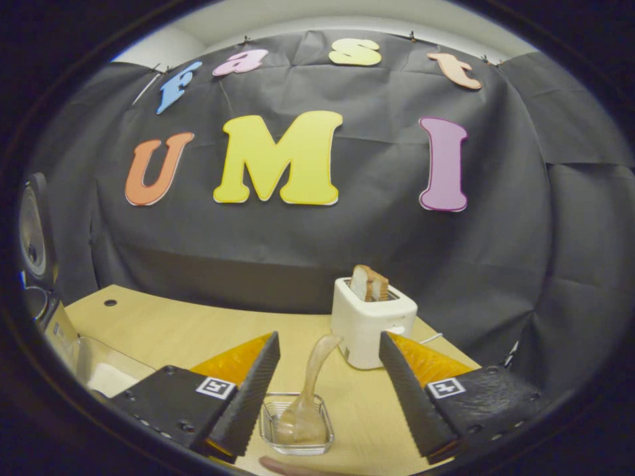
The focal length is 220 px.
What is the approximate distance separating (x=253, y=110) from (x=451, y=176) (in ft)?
1.993

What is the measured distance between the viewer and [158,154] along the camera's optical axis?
589 millimetres

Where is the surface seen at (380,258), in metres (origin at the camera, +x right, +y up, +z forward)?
(0.156, -0.056, 0.526)

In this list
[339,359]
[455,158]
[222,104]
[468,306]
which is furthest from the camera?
[222,104]

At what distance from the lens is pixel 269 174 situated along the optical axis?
1.769 ft

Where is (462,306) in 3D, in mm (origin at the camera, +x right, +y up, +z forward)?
(433, -222, 517)

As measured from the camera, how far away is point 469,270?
0.509 m

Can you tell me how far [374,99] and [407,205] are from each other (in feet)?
1.229

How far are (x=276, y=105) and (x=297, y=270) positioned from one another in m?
0.555

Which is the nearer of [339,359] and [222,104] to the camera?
[339,359]

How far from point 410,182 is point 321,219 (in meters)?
0.241

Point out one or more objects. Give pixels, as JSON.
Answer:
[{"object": "chopstick holder", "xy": [327, 434]}]

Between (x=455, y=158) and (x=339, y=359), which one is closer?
(x=339, y=359)

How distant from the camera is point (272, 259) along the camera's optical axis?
0.543 m

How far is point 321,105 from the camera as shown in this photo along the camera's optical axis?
1.708ft

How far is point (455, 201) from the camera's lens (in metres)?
0.468

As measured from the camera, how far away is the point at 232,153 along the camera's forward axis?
0.555m

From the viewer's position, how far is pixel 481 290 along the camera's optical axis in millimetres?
496
